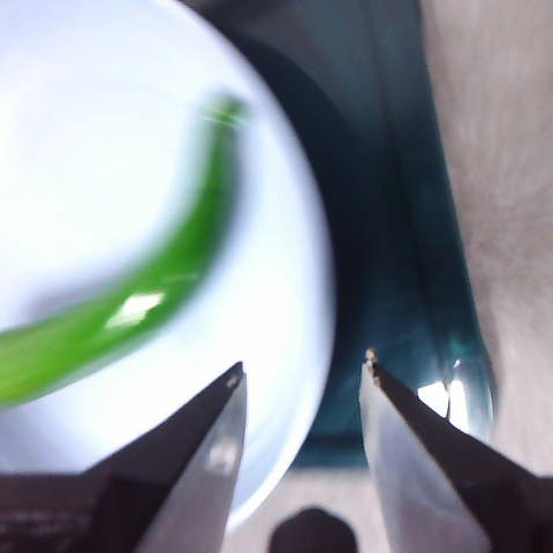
- In the gripper frame, what is the left/right and up/down move toward the plate at pixel (63,103)?
- Roughly 90 mm left and 62 mm up.
- How far is the pepper at pixel (15,365) from where the fingertips are?
- 126 mm in a straight line.
- Compute the distance along the gripper's forward axis from the finger tips to the plate at pixel (63,103).
- It's 90 mm.
